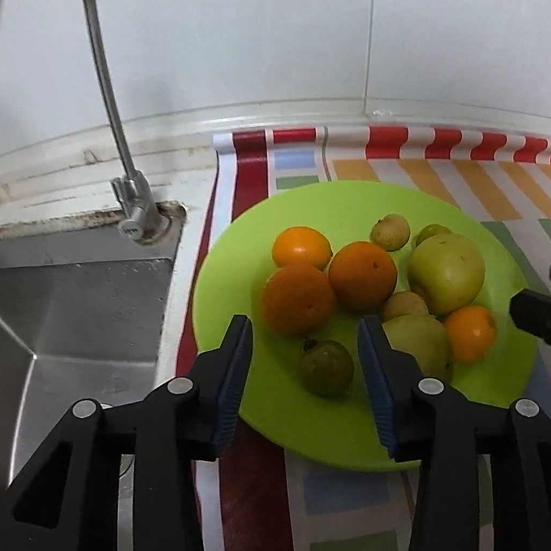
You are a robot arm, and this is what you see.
Does a tool sliding straight from the small orange @ <470, 332> to the dark green tomato @ <326, 367> move toward the image's left edge?

Yes.

Turn this photo 90° to the right: does the small orange @ <470, 332> end up above or below the dark green tomato @ <326, 367>?

Below.

If you faced the camera, which of your ears, left or right, would be farther from the steel sink @ <39, 321>?

Left.

In photo terms, if a rope tied to the steel sink @ <39, 321> is pulled rightwards, does the steel sink @ <39, 321> move toward the centre or away from the centre?

Toward the centre.

